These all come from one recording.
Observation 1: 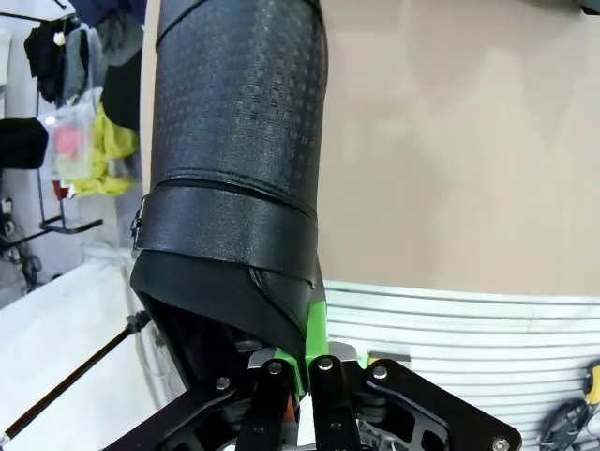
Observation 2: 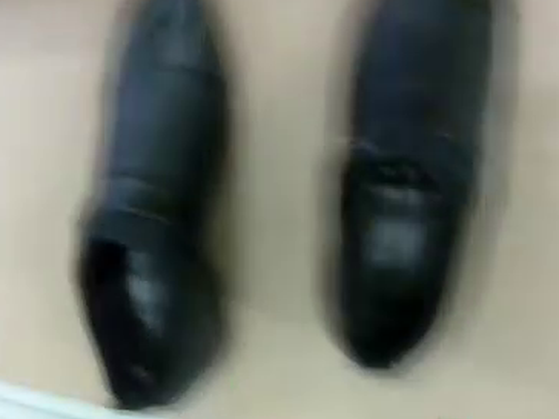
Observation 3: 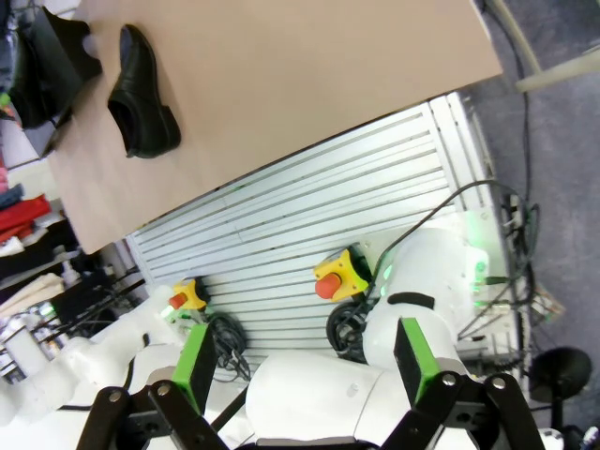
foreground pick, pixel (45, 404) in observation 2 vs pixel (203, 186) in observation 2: pixel (203, 186) in observation 2
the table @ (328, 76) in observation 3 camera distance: 39.9 cm
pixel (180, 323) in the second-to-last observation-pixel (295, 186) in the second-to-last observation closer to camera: pixel (180, 323) in the second-to-last observation
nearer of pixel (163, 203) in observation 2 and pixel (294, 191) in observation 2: pixel (163, 203) in observation 2
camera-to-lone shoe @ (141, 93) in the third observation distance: 48.9 cm
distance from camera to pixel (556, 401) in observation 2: 32.3 cm
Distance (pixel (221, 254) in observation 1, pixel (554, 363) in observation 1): 70.5 cm
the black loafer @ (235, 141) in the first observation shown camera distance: 10.6 cm
